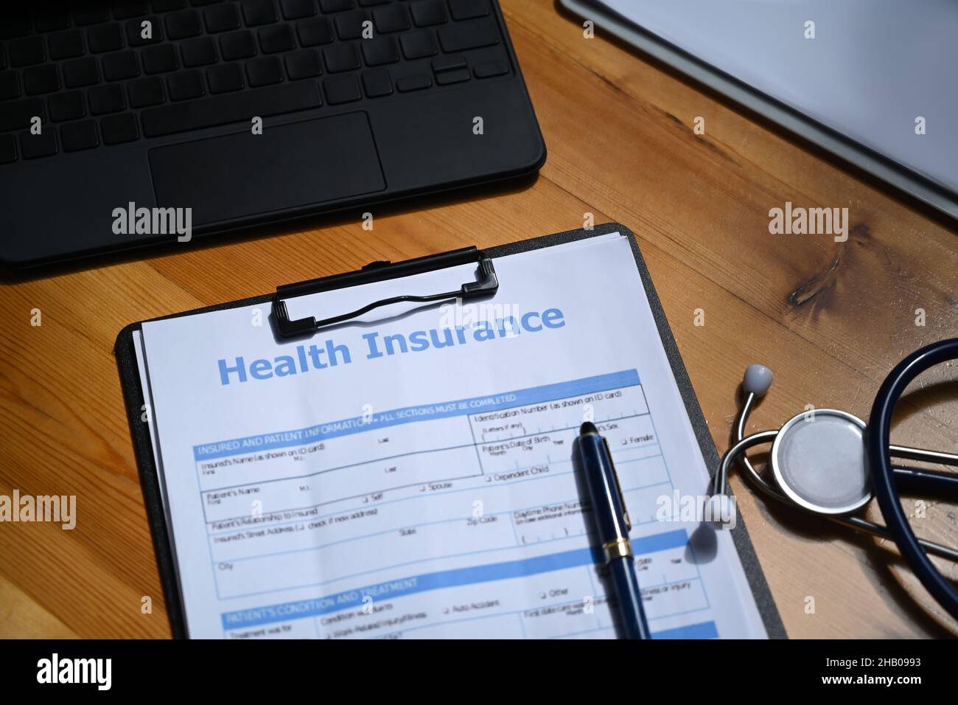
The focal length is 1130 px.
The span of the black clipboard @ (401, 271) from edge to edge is 235 millimetres.
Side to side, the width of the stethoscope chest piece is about 46 millimetres.
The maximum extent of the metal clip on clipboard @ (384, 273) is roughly 96 millimetres.
